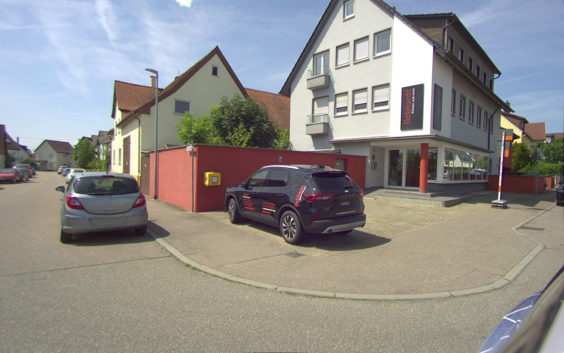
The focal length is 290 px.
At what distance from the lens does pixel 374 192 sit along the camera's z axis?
49.2ft

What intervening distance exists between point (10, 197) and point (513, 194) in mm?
27700

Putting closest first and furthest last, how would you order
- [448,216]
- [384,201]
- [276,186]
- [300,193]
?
[300,193]
[276,186]
[448,216]
[384,201]

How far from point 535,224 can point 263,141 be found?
35.7ft

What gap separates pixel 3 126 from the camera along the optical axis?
181ft

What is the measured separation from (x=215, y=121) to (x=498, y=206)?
13114 millimetres

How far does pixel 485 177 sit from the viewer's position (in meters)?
21.7

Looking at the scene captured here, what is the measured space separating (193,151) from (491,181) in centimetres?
2165

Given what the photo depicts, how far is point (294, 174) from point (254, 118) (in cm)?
897

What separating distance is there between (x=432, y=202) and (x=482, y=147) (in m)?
9.25

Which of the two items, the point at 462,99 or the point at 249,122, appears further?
the point at 462,99

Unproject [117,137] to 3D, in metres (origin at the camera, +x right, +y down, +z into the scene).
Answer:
(-15.68, -3.35, 28.40)

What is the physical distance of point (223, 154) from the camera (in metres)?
11.0

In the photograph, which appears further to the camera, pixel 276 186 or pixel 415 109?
pixel 415 109

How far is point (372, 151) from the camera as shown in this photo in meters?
15.9

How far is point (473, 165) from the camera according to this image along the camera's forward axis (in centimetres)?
2017

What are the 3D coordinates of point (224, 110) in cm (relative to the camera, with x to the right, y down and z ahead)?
(-270, -302, 1464)

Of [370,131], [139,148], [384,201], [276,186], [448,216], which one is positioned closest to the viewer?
[276,186]

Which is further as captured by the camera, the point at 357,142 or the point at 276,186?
the point at 357,142

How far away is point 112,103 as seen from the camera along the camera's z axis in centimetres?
2952

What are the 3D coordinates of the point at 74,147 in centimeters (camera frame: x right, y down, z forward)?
(-5101, -611, 7295)

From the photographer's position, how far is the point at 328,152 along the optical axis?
16330mm

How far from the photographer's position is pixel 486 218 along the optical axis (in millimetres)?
9533
